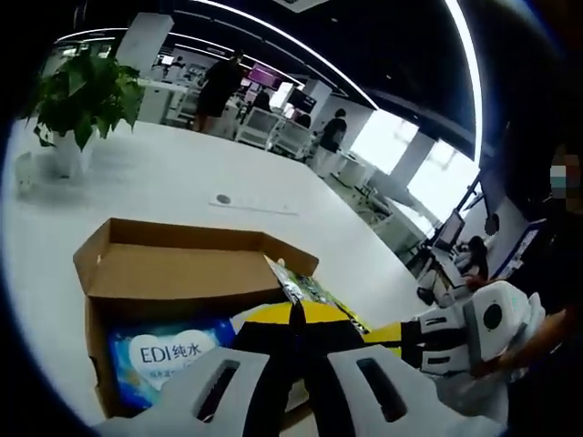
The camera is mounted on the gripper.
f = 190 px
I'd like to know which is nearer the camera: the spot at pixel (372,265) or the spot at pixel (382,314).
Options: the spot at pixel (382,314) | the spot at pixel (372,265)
the spot at pixel (382,314)
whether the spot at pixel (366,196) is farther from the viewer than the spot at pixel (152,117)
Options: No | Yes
Yes
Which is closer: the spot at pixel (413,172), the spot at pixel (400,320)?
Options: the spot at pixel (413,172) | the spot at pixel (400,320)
the spot at pixel (400,320)
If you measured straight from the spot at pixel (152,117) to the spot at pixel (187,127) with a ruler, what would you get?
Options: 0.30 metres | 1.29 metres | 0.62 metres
0.62 metres
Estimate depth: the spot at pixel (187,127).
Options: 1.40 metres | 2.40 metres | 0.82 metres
2.40 metres
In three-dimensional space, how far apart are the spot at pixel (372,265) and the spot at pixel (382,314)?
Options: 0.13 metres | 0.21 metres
0.21 metres
